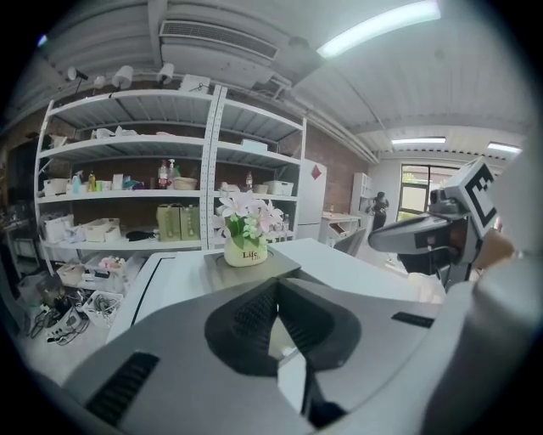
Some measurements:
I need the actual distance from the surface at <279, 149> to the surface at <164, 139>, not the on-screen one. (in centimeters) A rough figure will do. approx. 152 cm
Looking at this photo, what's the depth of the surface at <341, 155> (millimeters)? approx. 2829 mm
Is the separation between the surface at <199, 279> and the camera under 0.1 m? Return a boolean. false
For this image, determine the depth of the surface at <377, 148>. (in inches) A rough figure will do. approx. 123 in
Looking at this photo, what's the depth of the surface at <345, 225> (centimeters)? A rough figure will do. approx. 253 cm
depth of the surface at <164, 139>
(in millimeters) approx. 698 mm
